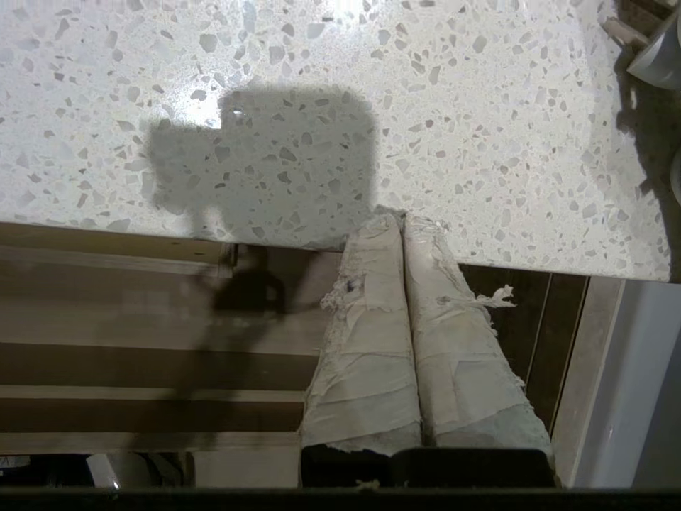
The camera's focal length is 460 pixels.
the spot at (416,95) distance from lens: 6.2 inches
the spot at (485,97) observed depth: 6.4 inches
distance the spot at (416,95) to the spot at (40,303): 26.7 inches
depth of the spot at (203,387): 25.2 inches
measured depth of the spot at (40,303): 25.7 inches
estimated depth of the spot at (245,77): 5.7 inches
